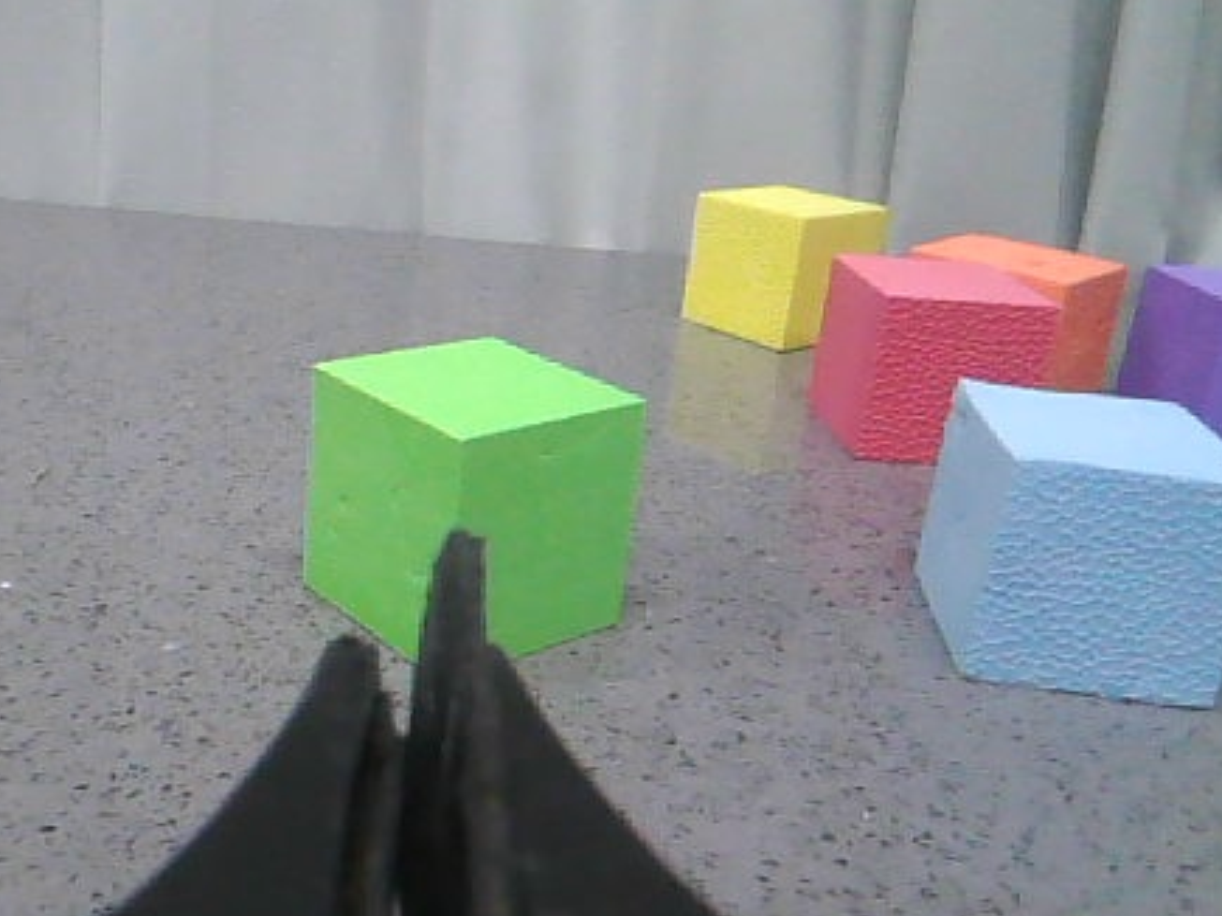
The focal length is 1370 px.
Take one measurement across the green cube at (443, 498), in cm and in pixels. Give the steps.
Actual size ≈ 8.3 cm
Opposite edges: (307, 498), (639, 498)
Size in the image = 639 - 307 = 332 px
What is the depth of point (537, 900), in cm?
7.7
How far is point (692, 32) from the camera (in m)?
0.736
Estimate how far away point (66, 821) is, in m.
0.264
